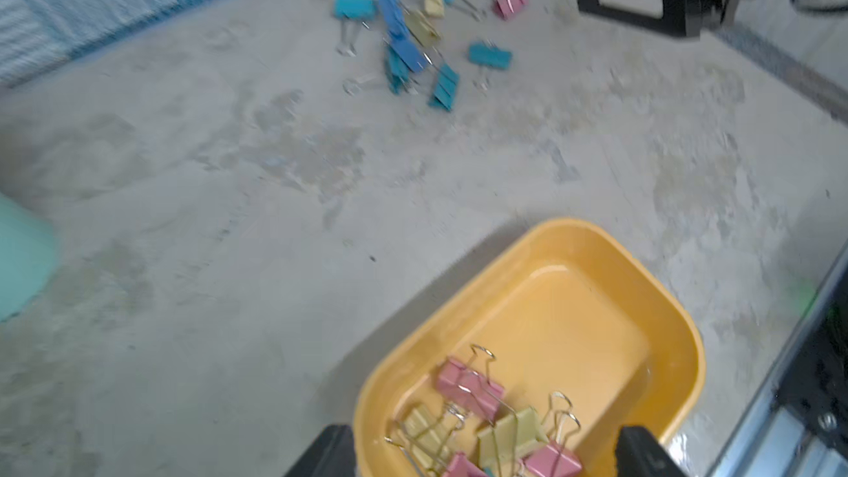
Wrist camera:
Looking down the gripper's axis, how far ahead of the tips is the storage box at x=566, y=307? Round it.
~24 centimetres
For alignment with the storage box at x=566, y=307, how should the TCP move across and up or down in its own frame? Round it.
right: 7 centimetres, then down: 16 centimetres
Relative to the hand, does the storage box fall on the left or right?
right
